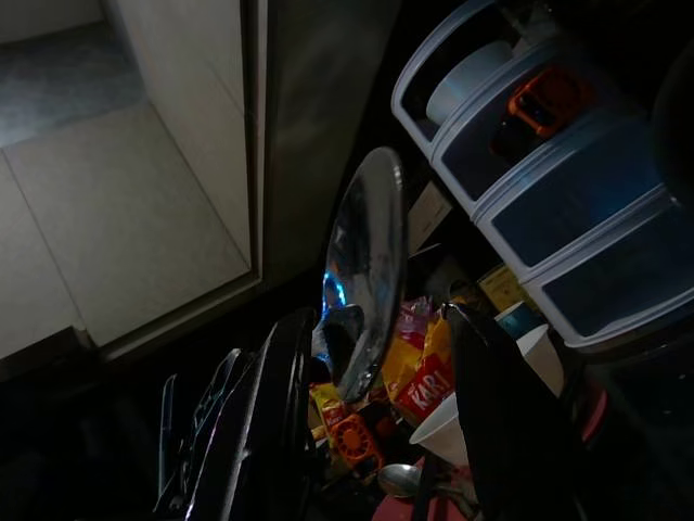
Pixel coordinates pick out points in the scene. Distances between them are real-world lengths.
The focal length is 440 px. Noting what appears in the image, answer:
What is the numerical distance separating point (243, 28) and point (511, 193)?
0.492m

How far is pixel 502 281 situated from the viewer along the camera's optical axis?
2.681 feet

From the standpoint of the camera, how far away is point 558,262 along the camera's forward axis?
1.675 feet

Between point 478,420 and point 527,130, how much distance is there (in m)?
0.497

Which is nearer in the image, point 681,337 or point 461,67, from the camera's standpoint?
point 681,337

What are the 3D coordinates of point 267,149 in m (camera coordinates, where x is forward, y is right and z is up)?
(0.952, -0.172, 0.220)

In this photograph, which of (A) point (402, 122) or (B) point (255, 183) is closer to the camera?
(A) point (402, 122)

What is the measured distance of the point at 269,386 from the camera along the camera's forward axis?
76 millimetres

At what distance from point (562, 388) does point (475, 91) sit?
356mm

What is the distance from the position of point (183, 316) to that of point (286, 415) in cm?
143.8

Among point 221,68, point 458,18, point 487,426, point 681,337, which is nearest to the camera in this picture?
point 487,426

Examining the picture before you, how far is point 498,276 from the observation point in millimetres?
823

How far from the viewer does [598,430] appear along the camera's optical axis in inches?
12.19

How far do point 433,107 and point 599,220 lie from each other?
27.6 cm

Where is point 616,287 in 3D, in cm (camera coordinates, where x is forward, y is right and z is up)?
(50.2, 31.0, -4.2)

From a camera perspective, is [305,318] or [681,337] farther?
[681,337]

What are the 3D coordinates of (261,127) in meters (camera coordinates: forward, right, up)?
(0.887, -0.171, 0.249)

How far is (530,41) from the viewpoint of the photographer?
21.64 inches

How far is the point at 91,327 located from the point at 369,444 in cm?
106.1

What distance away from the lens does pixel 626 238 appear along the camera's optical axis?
1.563 ft

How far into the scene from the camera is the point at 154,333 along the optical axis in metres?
1.361

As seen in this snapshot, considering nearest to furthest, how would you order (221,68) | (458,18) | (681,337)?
(681,337)
(458,18)
(221,68)

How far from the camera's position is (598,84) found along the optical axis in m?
0.510
